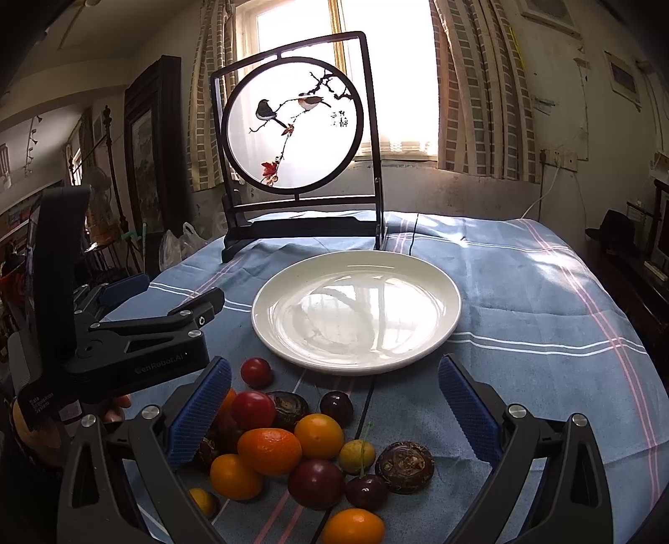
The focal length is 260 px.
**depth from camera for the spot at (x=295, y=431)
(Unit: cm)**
16.4 centimeters

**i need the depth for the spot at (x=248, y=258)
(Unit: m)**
0.505 meters

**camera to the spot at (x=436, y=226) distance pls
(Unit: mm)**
586 millimeters

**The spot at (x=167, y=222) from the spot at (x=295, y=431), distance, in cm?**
164.2 centimeters

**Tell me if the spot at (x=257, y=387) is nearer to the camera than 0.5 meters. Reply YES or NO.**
YES

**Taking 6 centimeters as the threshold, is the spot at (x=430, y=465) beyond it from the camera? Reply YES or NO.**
YES

